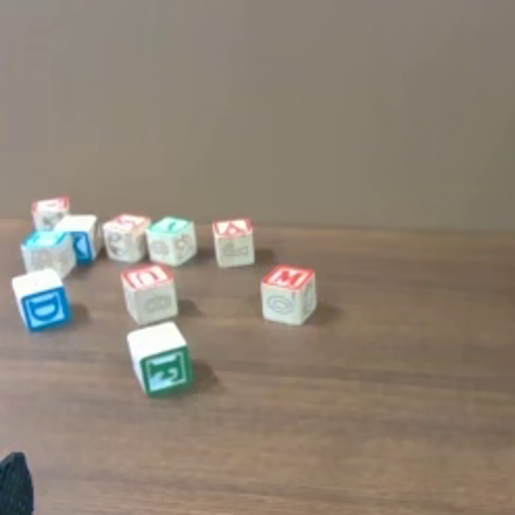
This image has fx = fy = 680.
required jaw opening for the arch-letter cube at pixel (288, 284)	4 centimetres
the arch-letter cube at pixel (288, 284) camera distance	48 centimetres
